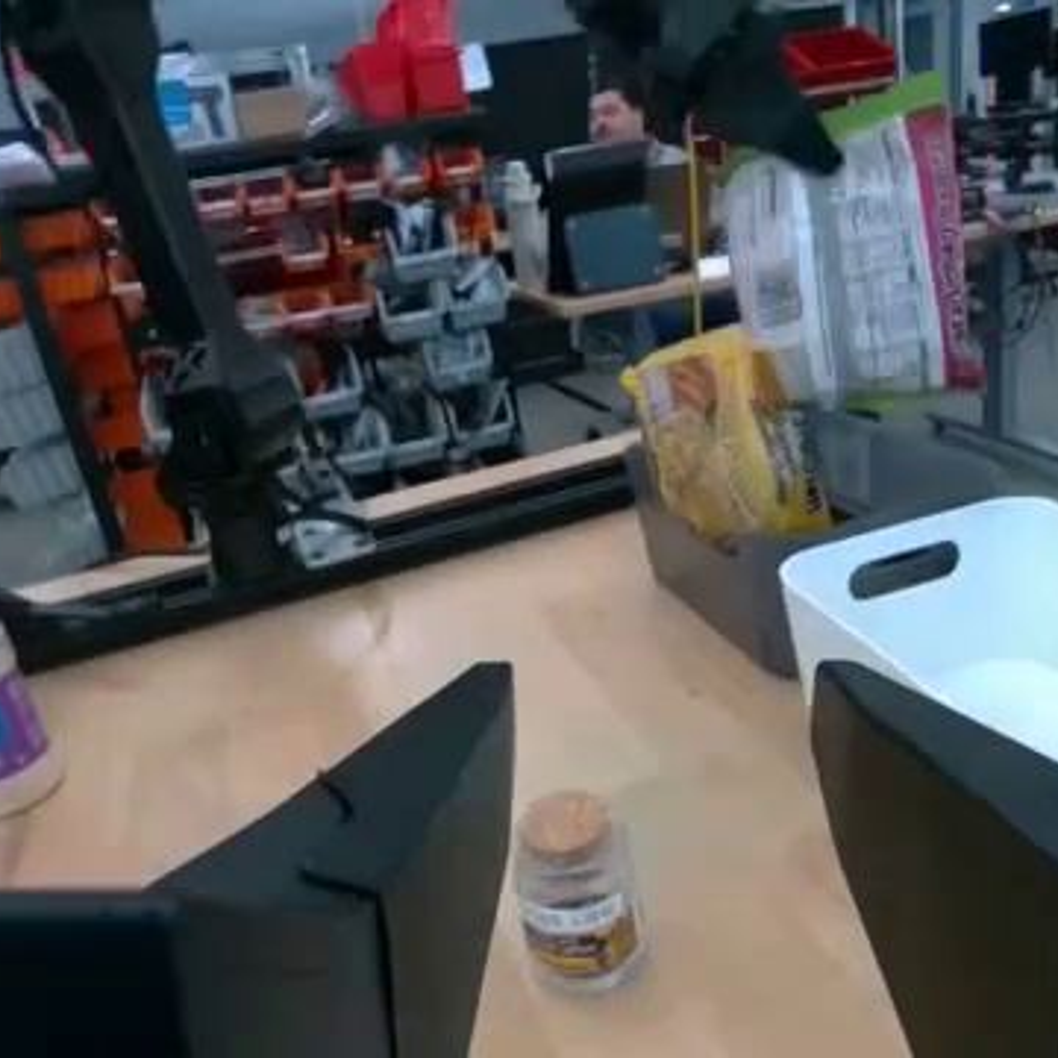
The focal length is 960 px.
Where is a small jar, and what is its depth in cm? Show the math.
Pixel: (577, 877)
Edges: (565, 790), (587, 989)
Size in pixels = √((587 − 565)² + (989 − 790)²) = 200 px
Physical size ≈ 6.4 cm
Distance = focal length × physical size / size in pixels = 960 × 6.4 / 200 = 30.7 cm
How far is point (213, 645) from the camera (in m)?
0.618
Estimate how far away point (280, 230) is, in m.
2.139
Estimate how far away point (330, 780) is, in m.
0.075
